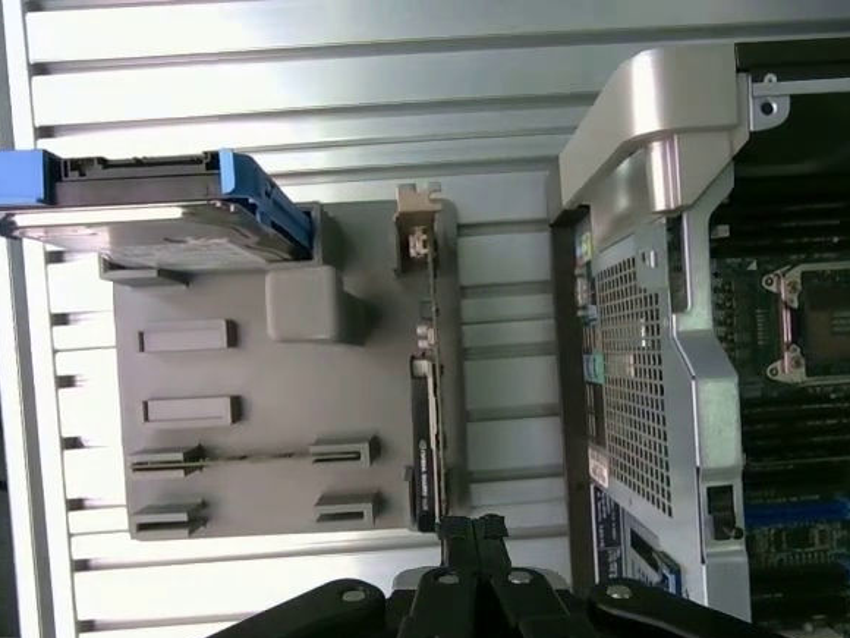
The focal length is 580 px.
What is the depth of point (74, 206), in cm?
21.3
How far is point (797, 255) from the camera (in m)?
0.35
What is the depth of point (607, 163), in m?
0.24
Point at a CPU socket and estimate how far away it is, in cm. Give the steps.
Position in the image: (844, 311)
Edges: (838, 262), (844, 381)
Size in pixels = √((844 − 838)² + (381 − 262)²) = 119 px
True size ≈ 7.4 cm
Distance = focal length × true size / size in pixels = 580 × 7.4 / 119 = 36.1 cm
